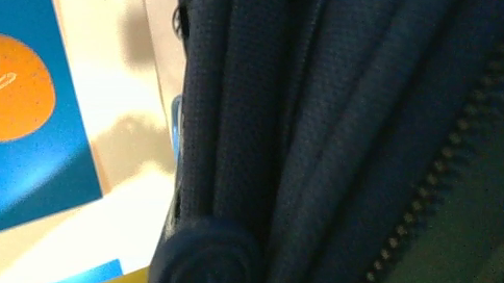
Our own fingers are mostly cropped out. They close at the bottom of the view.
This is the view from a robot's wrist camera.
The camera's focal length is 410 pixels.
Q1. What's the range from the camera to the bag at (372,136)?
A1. Maybe 5.6 cm.

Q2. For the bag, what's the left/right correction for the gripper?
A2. Approximately 1.8 cm to the right.

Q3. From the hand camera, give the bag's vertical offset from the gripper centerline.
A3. That's 4.6 cm up, gripper frame.

